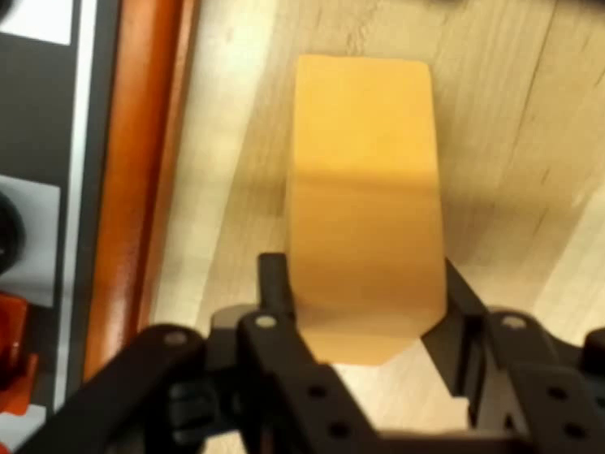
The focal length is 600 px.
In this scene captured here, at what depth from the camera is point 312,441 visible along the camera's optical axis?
3.31 inches

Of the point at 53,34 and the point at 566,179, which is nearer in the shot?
the point at 53,34

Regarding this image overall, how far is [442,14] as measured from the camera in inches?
6.64

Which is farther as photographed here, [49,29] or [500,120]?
[500,120]

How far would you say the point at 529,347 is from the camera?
0.395 ft

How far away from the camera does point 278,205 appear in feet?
0.622

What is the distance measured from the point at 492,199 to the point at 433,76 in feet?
0.141

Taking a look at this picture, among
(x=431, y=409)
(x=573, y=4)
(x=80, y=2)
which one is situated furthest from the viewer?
(x=431, y=409)

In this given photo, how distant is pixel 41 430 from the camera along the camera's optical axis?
8.9 cm

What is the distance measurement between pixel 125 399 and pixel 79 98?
9.2cm

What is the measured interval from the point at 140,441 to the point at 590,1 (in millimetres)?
159

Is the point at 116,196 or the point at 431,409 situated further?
the point at 431,409

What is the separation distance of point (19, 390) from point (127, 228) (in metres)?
0.066

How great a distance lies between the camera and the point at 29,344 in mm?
185

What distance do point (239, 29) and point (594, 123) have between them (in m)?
0.106

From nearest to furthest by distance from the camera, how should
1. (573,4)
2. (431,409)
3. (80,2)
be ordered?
(80,2)
(573,4)
(431,409)

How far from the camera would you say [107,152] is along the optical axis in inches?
6.45

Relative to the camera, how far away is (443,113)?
0.179 m

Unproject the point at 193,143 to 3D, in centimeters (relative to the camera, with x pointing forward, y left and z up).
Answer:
(18.2, 3.4, 2.6)

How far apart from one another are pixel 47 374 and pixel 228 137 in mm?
99

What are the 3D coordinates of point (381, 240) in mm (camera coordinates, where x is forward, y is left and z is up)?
(151, -19, -3)

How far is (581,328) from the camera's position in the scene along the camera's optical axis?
8.16 inches

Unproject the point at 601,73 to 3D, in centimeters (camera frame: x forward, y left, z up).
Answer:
(17.5, -8.3, 4.3)
